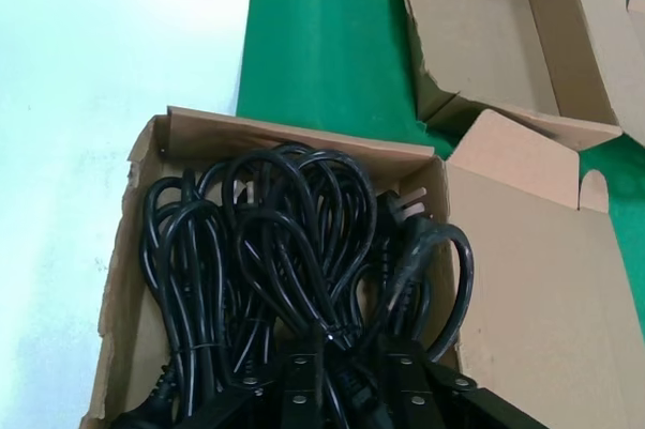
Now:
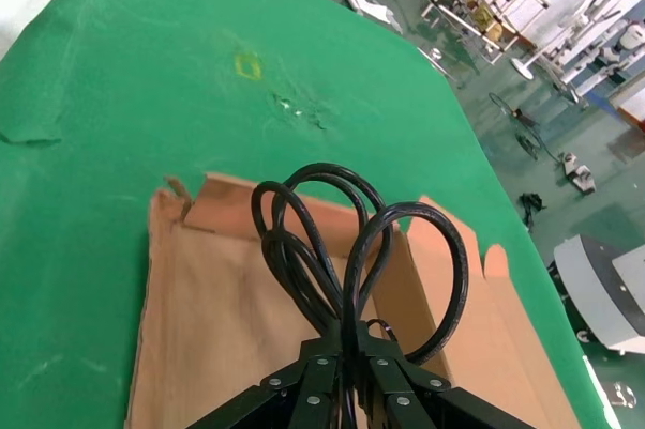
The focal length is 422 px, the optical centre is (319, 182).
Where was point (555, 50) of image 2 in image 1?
out of view
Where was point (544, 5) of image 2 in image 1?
out of view
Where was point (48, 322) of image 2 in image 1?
out of view
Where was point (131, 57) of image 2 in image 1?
out of view
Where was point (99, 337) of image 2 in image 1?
out of view
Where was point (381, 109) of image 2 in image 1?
out of view
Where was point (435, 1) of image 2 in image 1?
out of view
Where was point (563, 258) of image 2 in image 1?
out of view
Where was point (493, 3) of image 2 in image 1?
out of view
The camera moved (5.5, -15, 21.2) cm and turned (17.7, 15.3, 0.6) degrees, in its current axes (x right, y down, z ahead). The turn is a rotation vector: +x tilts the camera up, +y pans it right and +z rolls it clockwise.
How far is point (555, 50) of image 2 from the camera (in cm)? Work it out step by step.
Same point in image 1: out of view, so can't triangulate
Depth by eye ≈ 511.0 cm
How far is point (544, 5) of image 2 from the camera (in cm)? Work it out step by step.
Same point in image 1: out of view, so can't triangulate
Depth by eye ≈ 420.5 cm
